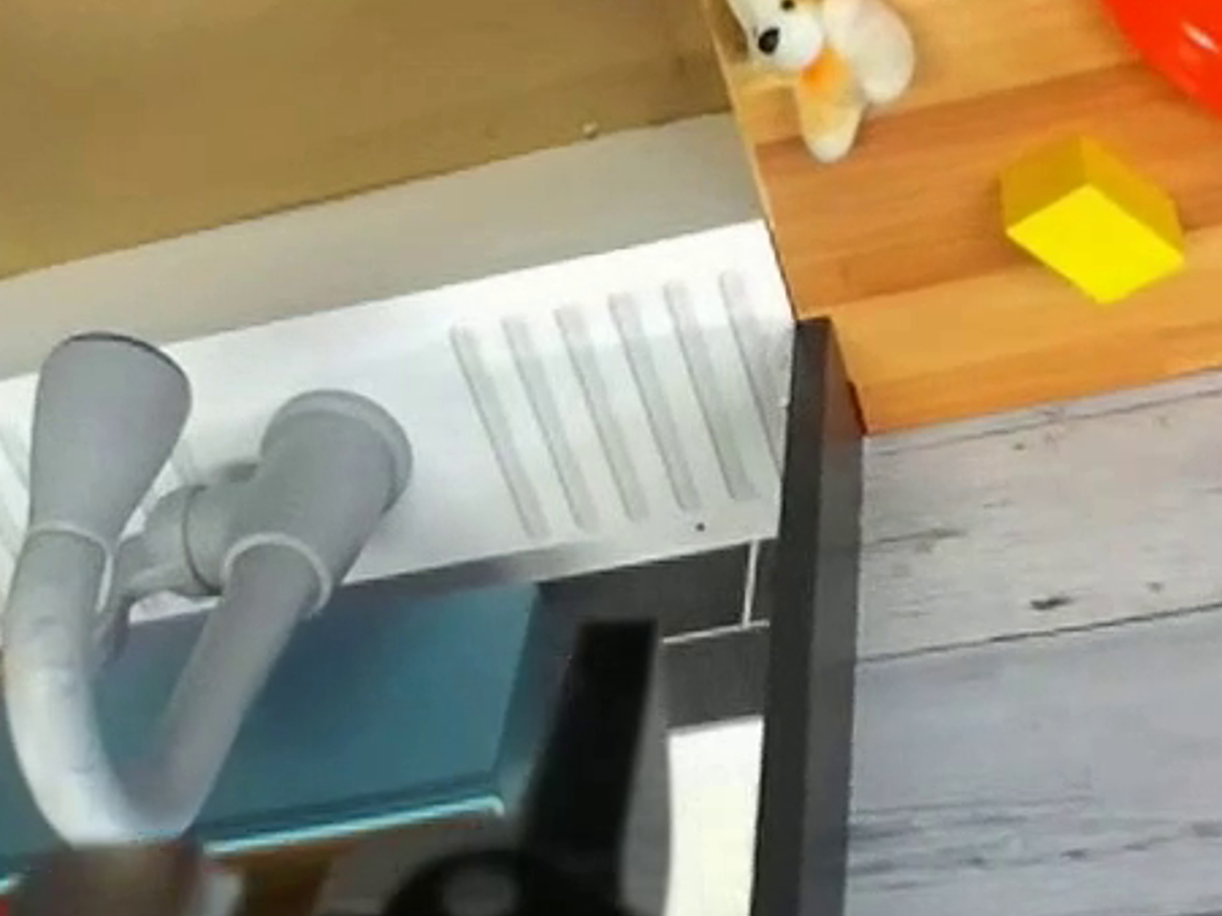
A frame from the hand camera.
1. Suppose the plush toy stays put and the yellow block at pixel (1096, 218) is blown away from it. Would the yellow block at pixel (1096, 218) drift to the right in the photo?
Yes.
2. Should I advise someone starting from the plush toy to search to the left in the image for the yellow block at pixel (1096, 218)?
No.
3. Trimming the image upward from its lower edge, which of the yellow block at pixel (1096, 218) or the plush toy is the last to be trimmed off?
The plush toy.
4. If you crop this photo a little at a time from the top edge, which of the yellow block at pixel (1096, 218) or the plush toy gets cut off first?
The plush toy.
